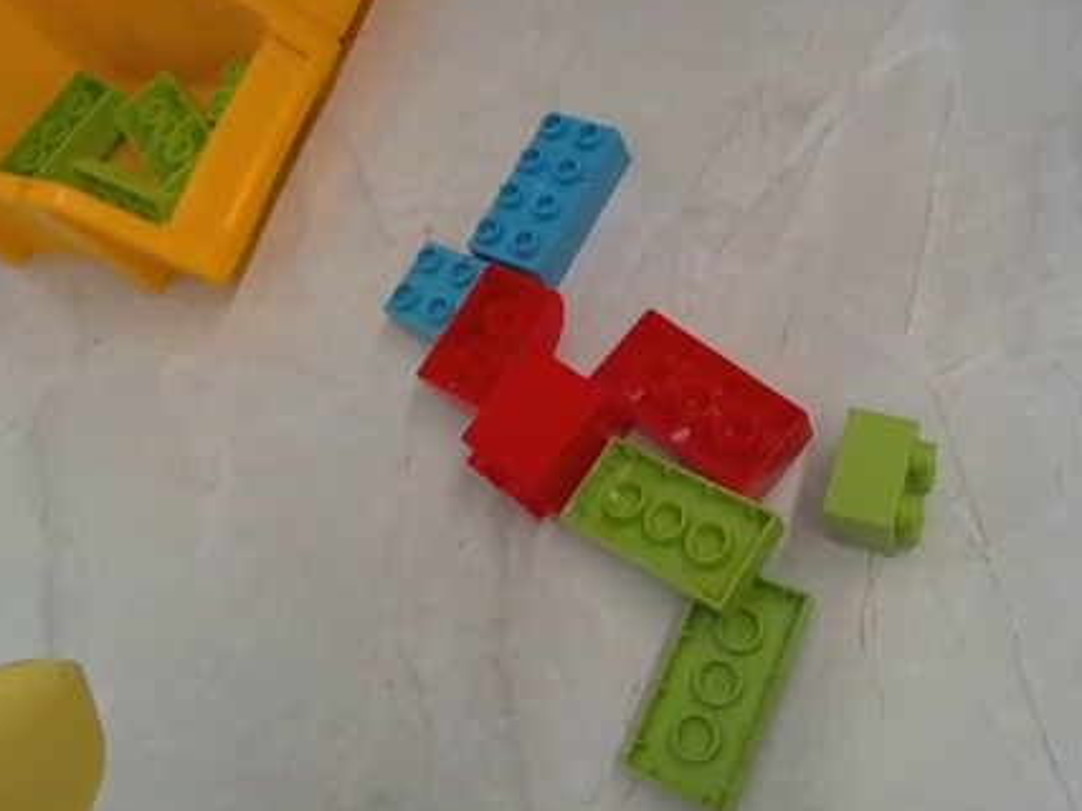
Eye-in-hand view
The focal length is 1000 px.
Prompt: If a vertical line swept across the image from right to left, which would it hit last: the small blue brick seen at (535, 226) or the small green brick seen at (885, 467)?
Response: the small blue brick

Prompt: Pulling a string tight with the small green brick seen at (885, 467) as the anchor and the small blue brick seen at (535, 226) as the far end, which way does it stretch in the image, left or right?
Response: left

